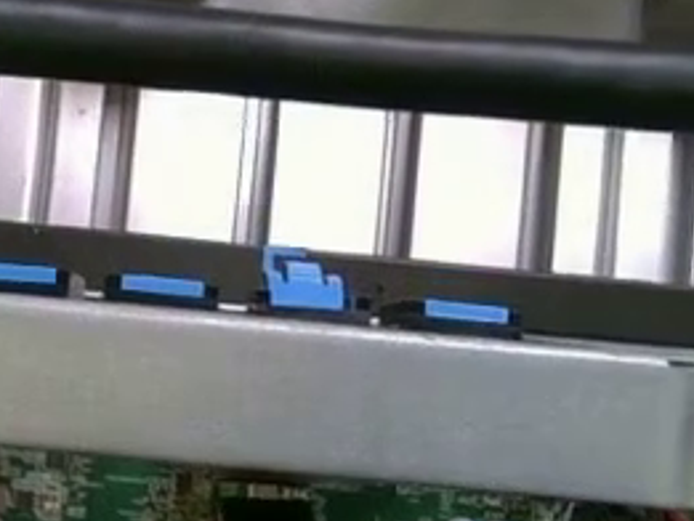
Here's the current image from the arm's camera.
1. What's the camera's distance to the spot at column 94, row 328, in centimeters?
11.4 centimeters.
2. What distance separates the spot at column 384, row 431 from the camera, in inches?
Somewhere near 4.7 inches.
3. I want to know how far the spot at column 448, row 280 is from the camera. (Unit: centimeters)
About 28.0 centimeters.
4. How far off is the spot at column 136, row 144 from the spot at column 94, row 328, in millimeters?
Best guess: 177 millimeters.
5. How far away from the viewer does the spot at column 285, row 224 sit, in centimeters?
Maybe 29.0 centimeters.
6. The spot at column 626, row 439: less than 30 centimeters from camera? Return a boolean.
true
